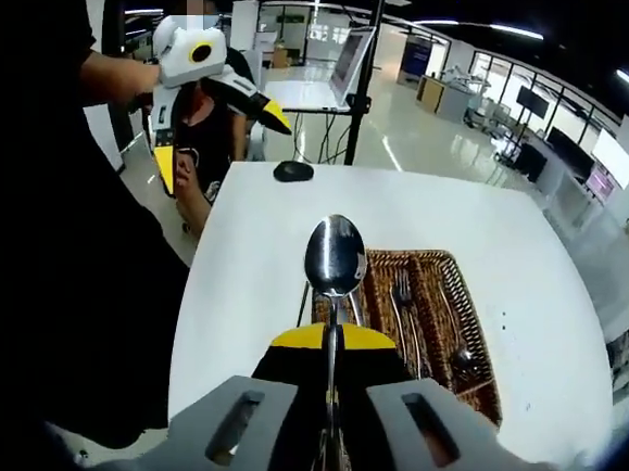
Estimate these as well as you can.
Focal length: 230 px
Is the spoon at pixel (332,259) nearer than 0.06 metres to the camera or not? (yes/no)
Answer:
no
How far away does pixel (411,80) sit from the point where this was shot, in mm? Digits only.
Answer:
4812
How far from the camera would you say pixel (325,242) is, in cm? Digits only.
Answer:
14.9
